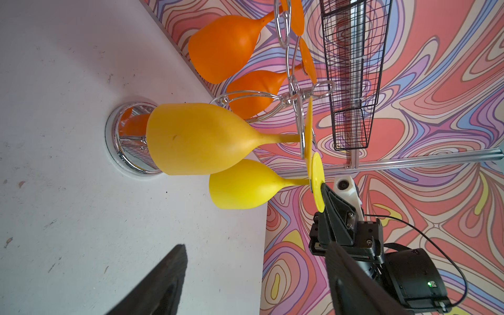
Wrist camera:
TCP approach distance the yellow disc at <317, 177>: 141 mm
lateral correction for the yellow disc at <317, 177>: right
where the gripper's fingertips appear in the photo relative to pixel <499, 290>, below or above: above
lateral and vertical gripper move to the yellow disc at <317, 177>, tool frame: right 91 mm; down 47 mm
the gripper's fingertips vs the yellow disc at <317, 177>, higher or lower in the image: lower
